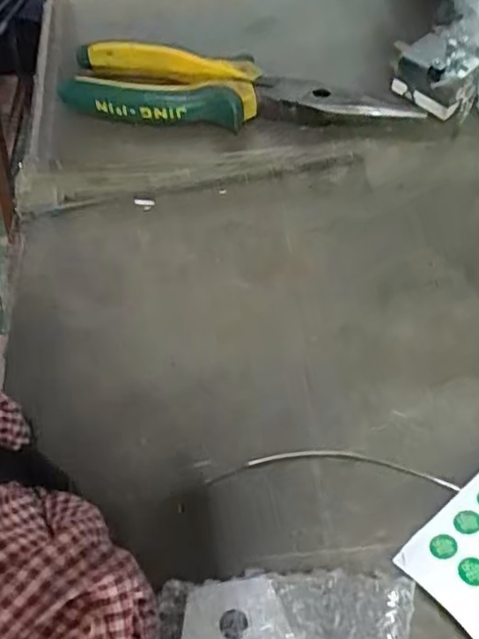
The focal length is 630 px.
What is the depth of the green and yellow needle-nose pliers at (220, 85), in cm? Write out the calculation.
Edge pixels: (62, 82), (426, 115)
Physical size across the view ≈ 20.4 cm
Apparent size = √((426 − 62)² + (115 − 82)²) = 365 px
Depth = focal length × physical size / apparent size = 630 × 20.4 / 365 = 35.2 cm
